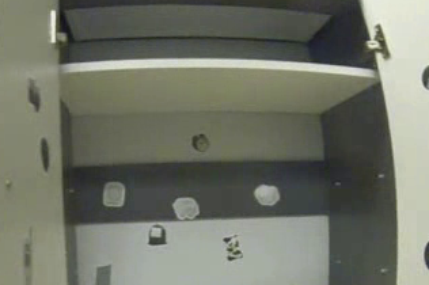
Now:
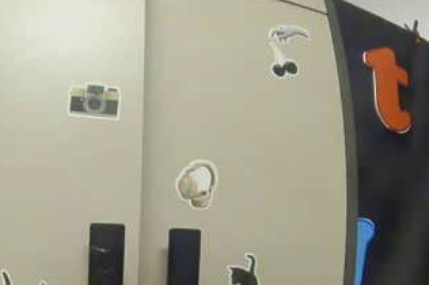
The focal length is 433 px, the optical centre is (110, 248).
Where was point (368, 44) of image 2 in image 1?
hidden
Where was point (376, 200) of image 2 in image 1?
out of view
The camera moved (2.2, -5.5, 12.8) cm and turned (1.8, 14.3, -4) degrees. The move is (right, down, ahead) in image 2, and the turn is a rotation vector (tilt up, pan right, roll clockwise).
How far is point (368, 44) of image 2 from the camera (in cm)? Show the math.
Match in image 1: hidden, so can't triangulate
Depth ~ 80.6 cm
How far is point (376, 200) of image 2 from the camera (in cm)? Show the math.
Match in image 1: out of view, so can't triangulate
Depth ~ 84.8 cm
